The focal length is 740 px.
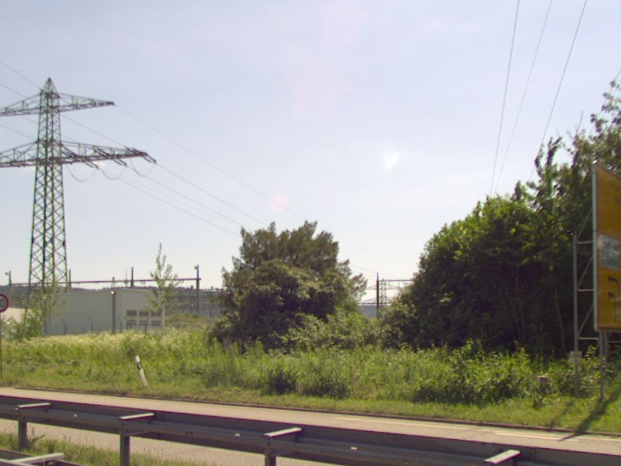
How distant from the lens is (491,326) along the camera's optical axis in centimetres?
2507

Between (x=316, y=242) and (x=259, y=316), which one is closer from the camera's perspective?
(x=259, y=316)

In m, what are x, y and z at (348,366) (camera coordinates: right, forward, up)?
(1.16, 23.23, -4.09)

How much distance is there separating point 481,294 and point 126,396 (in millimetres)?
12322

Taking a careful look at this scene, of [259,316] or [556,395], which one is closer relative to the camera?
[556,395]

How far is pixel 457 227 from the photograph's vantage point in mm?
27587

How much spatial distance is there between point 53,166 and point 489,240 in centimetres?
4820

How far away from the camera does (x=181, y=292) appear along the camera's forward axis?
36.5 meters

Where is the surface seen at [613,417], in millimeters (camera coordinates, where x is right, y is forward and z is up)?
(5818, 14784, -3498)

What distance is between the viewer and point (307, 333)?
28.4m

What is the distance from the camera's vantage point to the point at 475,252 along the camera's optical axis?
83.5 ft

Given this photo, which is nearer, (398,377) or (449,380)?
(449,380)

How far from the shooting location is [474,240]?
83.7ft

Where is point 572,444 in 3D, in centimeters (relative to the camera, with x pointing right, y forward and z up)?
(408, 1188, -324)

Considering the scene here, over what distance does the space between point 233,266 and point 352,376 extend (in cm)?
1693

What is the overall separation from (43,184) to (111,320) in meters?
27.8

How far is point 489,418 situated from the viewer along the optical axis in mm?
15323

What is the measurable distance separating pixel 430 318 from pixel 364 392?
8.05 meters

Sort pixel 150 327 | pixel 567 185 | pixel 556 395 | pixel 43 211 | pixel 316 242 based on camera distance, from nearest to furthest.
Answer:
pixel 556 395, pixel 567 185, pixel 316 242, pixel 150 327, pixel 43 211

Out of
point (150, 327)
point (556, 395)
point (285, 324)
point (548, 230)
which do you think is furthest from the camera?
point (150, 327)

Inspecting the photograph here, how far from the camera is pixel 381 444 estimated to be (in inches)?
458

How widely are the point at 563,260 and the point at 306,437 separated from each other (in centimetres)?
1425

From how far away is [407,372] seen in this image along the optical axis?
62.7 feet
